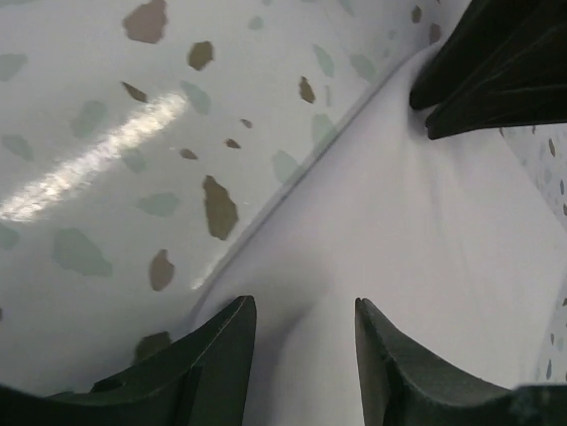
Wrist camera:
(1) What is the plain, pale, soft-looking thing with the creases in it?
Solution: It looks like a piece of white or pale grey fabric.
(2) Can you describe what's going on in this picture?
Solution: A close view from a gripper shows a pale, creased cloth lying on a light surface speckled with brown and grey-green flecks. Dark gripper fingers poke in from the bottom, and another dark gripper-like tool touches the cloth at the upper right. A bright streak of light reflects off the surface on the left.
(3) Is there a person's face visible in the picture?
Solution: No, there isn't.
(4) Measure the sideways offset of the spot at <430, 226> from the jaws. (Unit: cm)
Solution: Estimate: 7.5 centimeters right.
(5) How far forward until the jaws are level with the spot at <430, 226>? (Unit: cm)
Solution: 9.0 centimeters forward.
